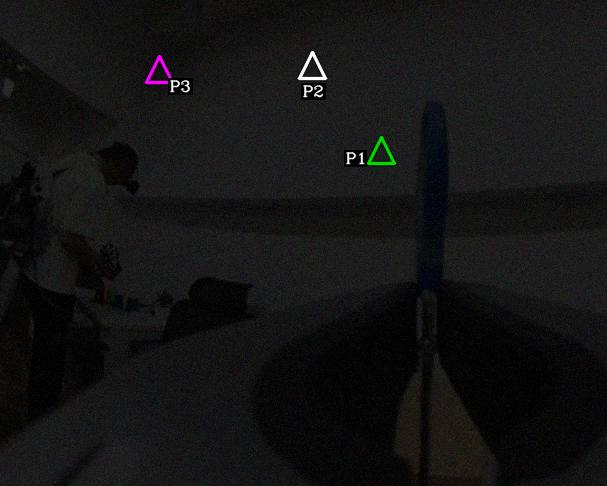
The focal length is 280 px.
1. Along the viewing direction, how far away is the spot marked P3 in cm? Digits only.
266.1
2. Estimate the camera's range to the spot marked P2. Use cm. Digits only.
148.7
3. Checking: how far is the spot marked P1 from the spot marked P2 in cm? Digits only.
78.7
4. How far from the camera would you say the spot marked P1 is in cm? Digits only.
114.1
